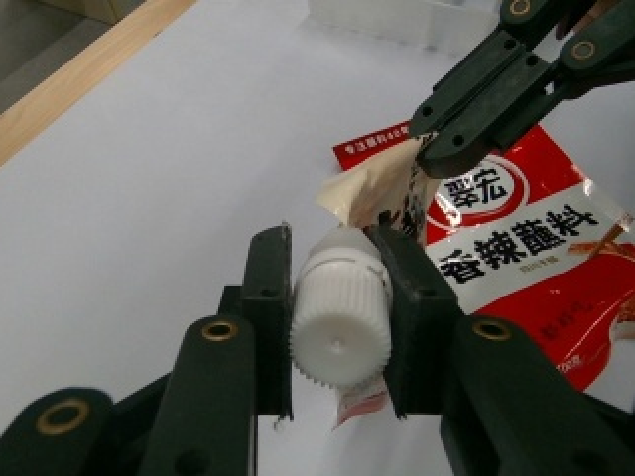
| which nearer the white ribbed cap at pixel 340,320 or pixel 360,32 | white ribbed cap at pixel 340,320 |
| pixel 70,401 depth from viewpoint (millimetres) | 59 |
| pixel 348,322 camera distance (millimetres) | 81 |
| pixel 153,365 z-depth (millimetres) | 259 |
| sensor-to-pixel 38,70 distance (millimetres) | 1403 |
